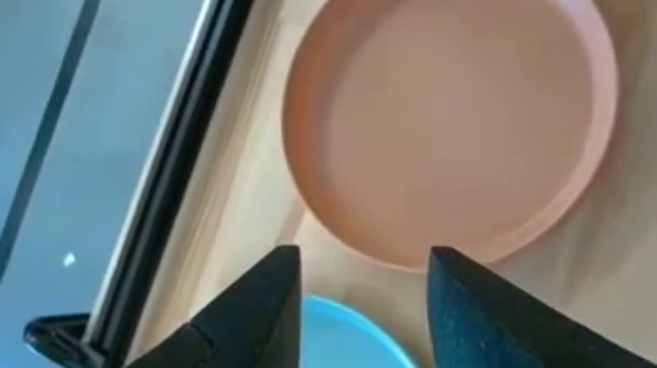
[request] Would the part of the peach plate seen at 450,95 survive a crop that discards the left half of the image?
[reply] yes
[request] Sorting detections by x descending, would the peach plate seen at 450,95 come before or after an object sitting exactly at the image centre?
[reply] before
